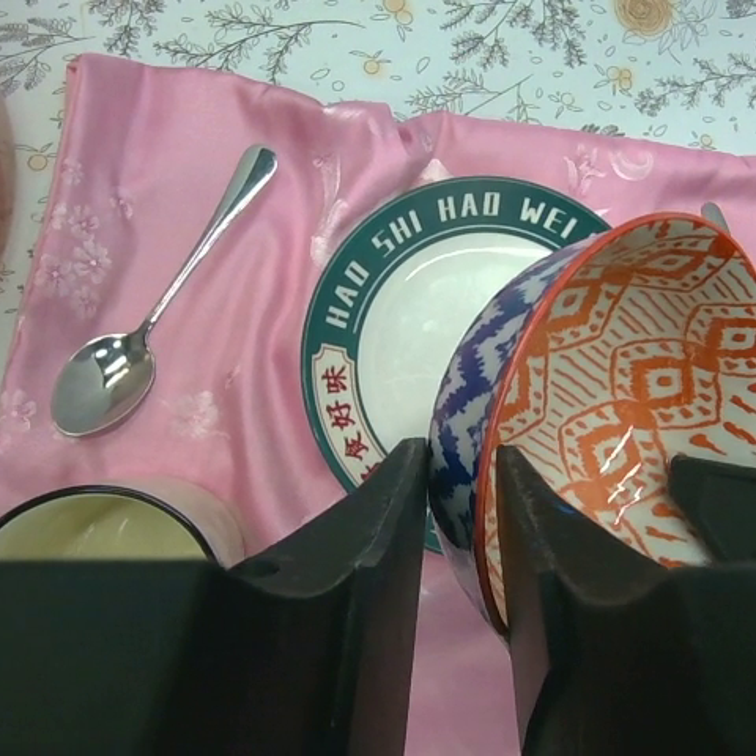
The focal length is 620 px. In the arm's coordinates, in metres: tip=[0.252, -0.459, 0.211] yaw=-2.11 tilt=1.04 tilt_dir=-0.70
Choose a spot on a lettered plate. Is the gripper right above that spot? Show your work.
Lettered plate: at (410, 279)
Where the gripper would land: (376, 465)
Offset right in the picture ≈ 0.016 m
Offset up in the picture ≈ 0.097 m
Picture right, in the arm's axes = (cos(yaw), sin(yaw)) = (cos(-2.11), sin(-2.11)) = (-0.513, -0.858)
Picture up, in the arm's axes = (-sin(yaw), cos(yaw)) = (0.858, -0.513)
Move = offset right × picture right + offset up × picture up = 0.016 × (-0.513, -0.858) + 0.097 × (0.858, -0.513) = (0.075, -0.063) m
New position = tip + move = (0.252, -0.459) + (0.075, -0.063) = (0.327, -0.522) m
Length of the move = √(0.075² + (-0.063)²) = 0.098 m
Lined up (within 0.02 m)? 0.098 ≥ 0.02, so no
